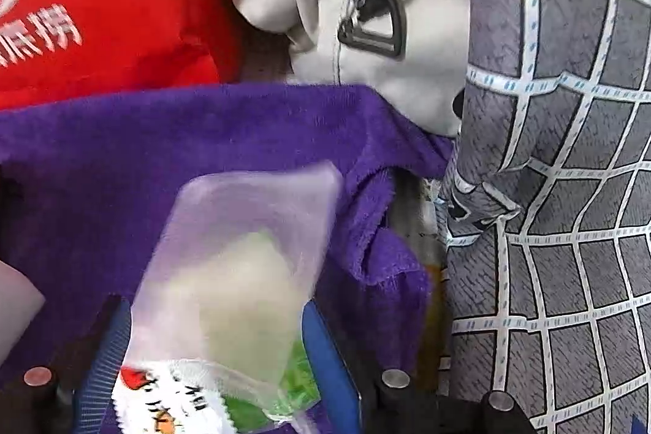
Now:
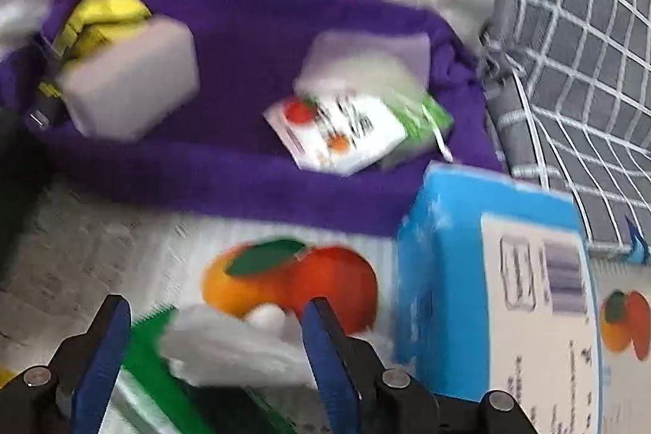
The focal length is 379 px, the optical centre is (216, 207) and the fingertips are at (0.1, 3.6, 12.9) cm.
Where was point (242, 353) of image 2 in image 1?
out of view
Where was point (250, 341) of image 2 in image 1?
out of view
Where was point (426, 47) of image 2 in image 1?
[330, 192]
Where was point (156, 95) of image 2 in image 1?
out of view
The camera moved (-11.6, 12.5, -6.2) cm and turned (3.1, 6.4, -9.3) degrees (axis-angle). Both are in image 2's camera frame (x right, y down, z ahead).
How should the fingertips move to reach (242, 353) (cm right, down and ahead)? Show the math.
Same point in image 1: out of view, so can't triangulate
Depth ≈ 13.0 cm
Right of the camera ≈ 0.9 cm
Down from the camera ≈ 5.3 cm
Offset = (right, down, depth) - fingertips = (0.9, 5.3, 13.0) - (0.1, 3.6, 12.9) = (0.8, 1.7, 0.1) cm
If I closed now, would that point be between the fingertips? maybe
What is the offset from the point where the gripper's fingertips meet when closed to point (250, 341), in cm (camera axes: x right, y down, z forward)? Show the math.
Same point in image 1: out of view, so can't triangulate
Depth ≈ 13.2 cm
Right of the camera ≈ 1.2 cm
Down from the camera ≈ 4.9 cm
Offset = (right, down, depth) - fingertips = (1.2, 4.9, 13.2) - (0.1, 3.6, 12.9) = (1.1, 1.3, 0.3) cm
If I closed now, would that point be between the fingertips? maybe
